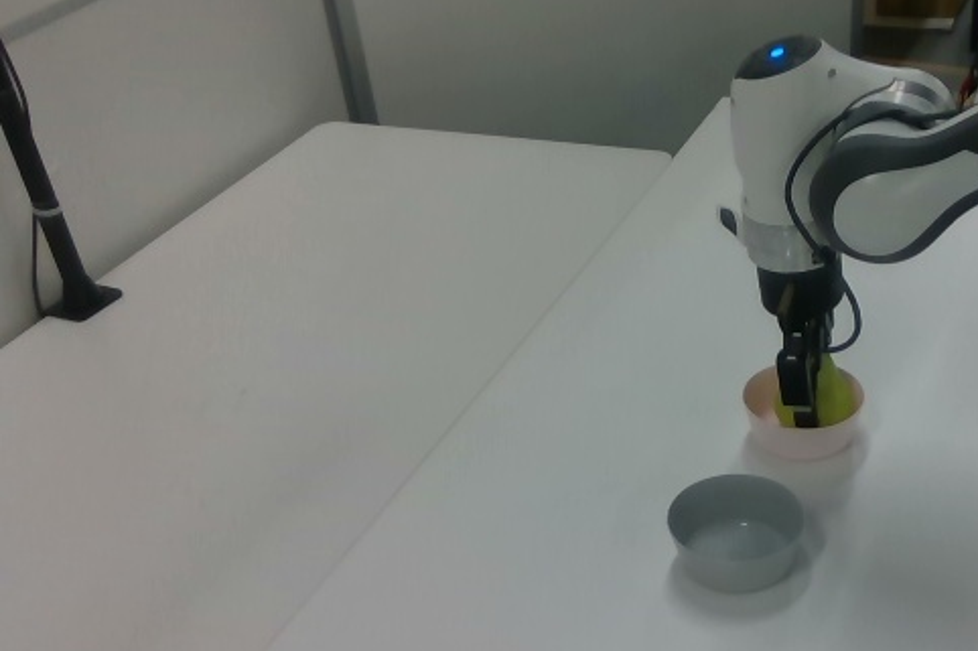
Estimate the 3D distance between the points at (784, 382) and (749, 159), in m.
0.206
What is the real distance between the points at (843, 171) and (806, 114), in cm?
8.9
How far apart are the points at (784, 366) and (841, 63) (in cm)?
26.0
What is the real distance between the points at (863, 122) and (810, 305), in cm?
19.6
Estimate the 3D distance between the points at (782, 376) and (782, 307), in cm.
6.0
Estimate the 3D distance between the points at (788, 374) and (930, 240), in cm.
21.4
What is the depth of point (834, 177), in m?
0.890
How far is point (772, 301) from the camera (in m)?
1.077
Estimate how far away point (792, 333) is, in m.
1.087
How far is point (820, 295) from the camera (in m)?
1.063
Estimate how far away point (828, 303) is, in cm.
107.2
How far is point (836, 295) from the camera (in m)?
1.076
